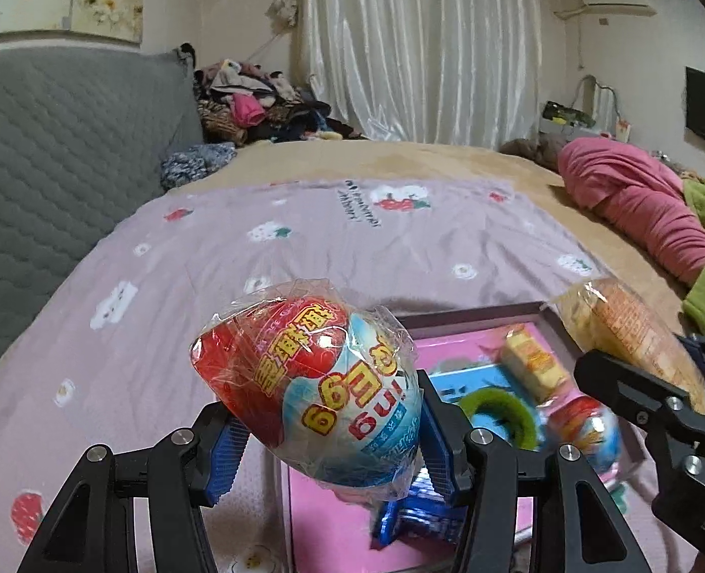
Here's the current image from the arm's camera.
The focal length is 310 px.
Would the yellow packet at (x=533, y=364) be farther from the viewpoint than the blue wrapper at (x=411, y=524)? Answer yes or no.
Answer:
yes
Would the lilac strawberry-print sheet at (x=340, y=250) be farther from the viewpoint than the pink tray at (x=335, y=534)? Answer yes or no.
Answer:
yes
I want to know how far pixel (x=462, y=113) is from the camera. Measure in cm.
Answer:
225.2 cm
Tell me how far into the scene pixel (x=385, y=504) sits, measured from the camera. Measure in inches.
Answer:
6.9 in
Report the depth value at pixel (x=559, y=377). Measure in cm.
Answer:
23.9 cm
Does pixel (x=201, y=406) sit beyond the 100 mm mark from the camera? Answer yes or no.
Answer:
yes
